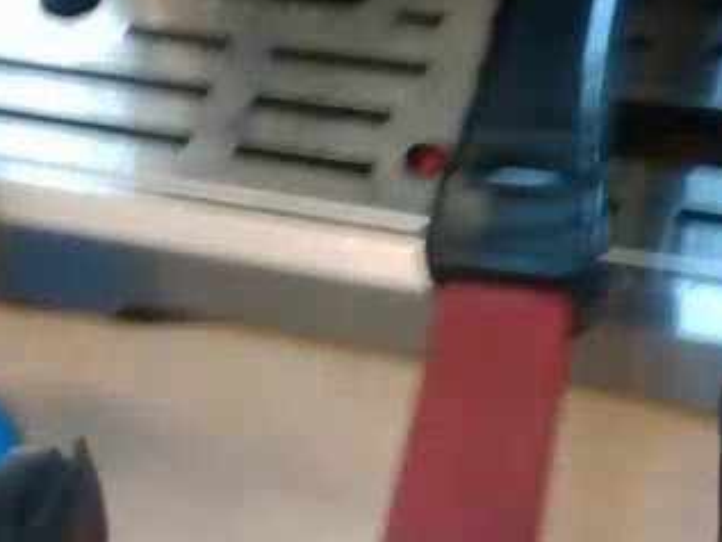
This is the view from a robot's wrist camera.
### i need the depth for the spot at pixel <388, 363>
37.4 centimetres.

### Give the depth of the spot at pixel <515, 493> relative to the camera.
19.5 centimetres.

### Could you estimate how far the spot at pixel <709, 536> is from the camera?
33.7 centimetres.

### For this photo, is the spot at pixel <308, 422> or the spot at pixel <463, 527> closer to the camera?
The spot at pixel <463, 527>.

